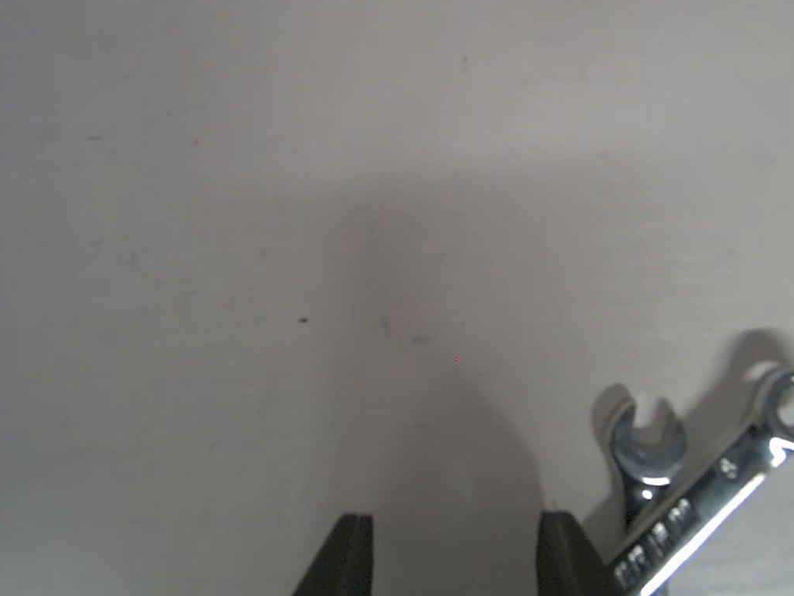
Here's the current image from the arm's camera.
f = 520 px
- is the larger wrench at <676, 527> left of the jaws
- No
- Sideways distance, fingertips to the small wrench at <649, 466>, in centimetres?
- Right by 3.6 centimetres
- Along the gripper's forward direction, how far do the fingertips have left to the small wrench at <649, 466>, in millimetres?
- 8 millimetres
